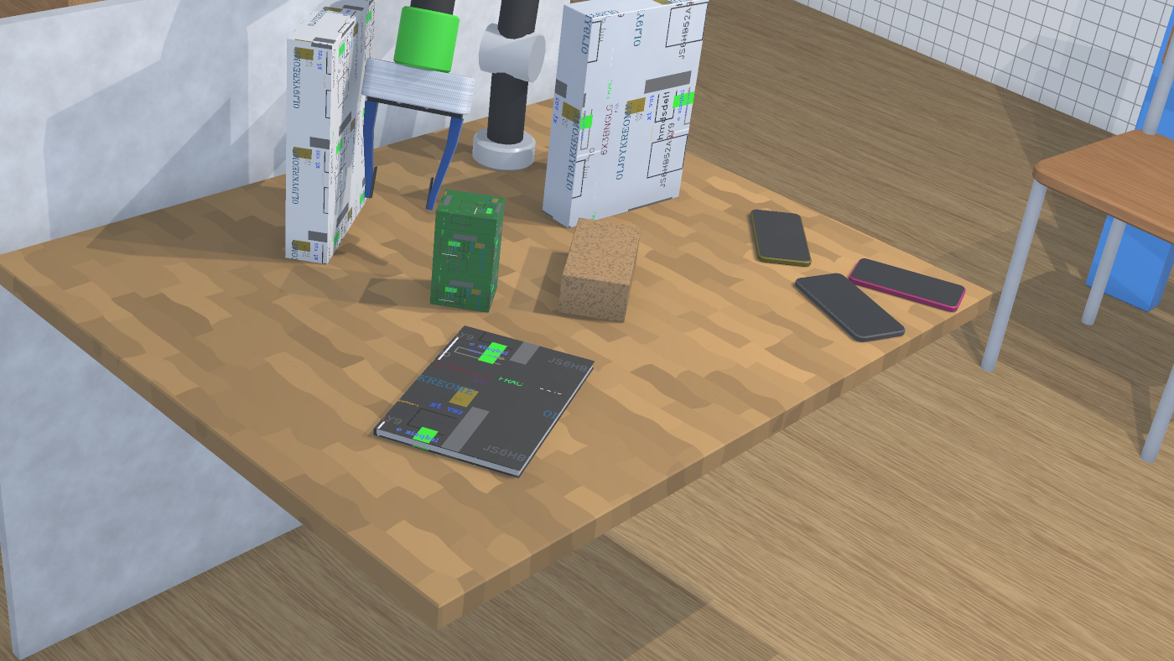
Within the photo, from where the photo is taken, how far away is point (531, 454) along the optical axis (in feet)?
4.99

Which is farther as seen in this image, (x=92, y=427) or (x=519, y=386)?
(x=92, y=427)

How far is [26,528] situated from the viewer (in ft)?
6.55

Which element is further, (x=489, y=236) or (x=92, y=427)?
(x=92, y=427)

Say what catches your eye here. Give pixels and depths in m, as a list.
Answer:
- book [486, 401]: 1.594 m

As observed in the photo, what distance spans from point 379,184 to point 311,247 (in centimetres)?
24.8

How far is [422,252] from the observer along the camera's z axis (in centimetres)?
189.3

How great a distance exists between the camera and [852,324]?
1836mm

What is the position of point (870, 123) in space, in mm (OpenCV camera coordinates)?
(811, -591, 4241)

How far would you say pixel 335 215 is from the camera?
184.2 centimetres

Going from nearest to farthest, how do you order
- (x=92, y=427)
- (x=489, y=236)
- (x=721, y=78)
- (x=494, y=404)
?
(x=494, y=404) < (x=489, y=236) < (x=92, y=427) < (x=721, y=78)

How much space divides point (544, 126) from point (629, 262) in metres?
0.55

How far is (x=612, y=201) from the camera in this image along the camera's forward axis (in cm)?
203.1

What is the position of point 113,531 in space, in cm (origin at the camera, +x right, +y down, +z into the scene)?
(-67.5, 28.6, 211.7)

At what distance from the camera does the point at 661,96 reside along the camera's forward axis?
2.00 m

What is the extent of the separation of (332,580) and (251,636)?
17.0 centimetres

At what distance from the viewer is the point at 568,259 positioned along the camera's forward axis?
71.04 inches

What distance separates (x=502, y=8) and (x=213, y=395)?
2.494ft
